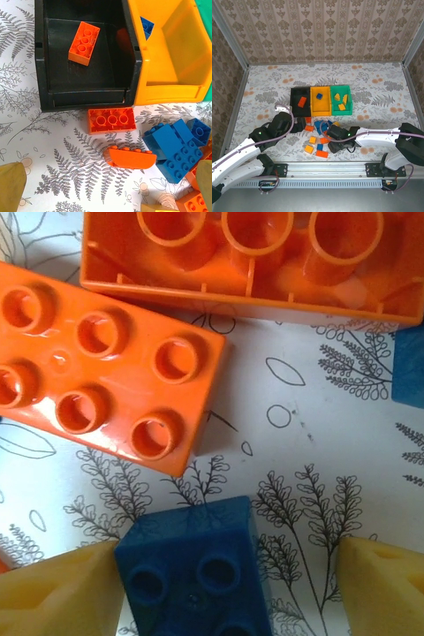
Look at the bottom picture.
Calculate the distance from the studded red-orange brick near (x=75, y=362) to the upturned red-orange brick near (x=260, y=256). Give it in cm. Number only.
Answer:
4.3
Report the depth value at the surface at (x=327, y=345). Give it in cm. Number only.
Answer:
8.4
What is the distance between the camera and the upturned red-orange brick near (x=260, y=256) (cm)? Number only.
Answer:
6.3
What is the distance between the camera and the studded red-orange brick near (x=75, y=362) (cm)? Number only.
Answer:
7.2
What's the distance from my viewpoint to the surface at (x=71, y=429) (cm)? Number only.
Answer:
7.2
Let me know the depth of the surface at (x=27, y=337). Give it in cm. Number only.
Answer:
7.3
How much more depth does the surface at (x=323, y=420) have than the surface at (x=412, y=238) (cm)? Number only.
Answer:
2.3
